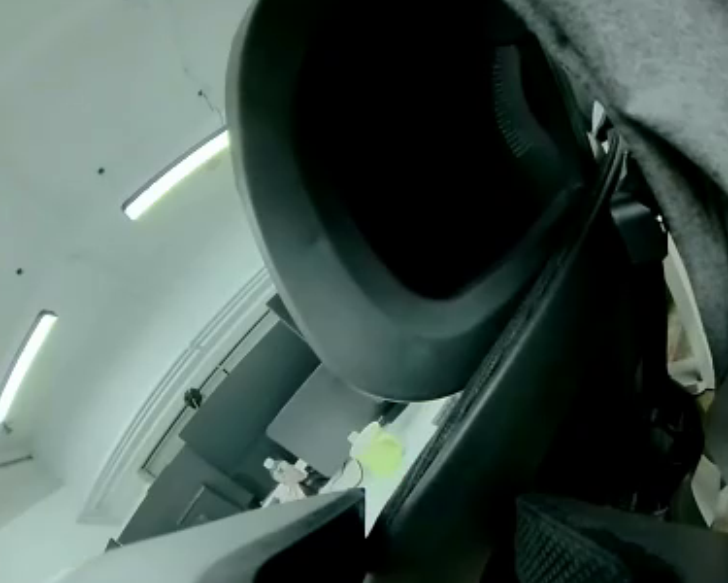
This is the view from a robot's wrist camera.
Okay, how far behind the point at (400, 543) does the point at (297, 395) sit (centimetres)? 71 cm.
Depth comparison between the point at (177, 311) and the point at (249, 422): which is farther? The point at (177, 311).
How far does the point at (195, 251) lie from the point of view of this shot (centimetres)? 309 cm.
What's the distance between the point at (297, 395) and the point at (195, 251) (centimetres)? 291 cm.
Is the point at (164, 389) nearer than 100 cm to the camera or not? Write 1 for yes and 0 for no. 0
